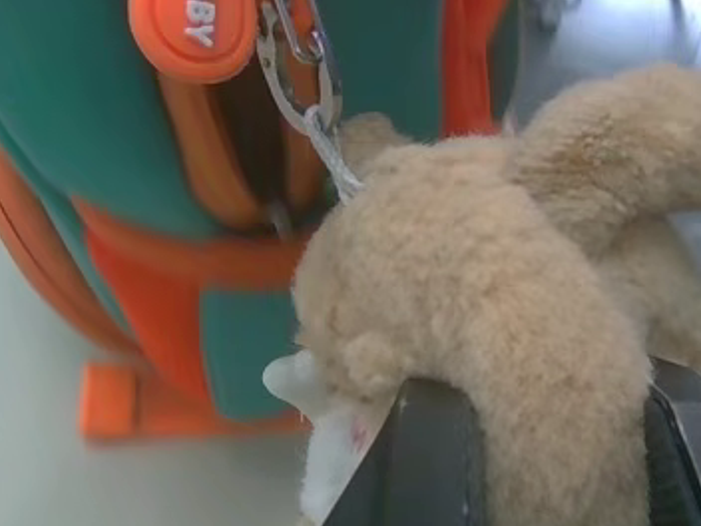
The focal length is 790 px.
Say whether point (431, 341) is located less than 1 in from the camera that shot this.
no

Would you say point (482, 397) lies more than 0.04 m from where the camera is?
yes

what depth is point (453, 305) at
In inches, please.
3.4 in

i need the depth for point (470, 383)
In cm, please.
7.9 cm

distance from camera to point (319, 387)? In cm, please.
10.7 cm

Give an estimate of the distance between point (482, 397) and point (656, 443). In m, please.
0.017 m

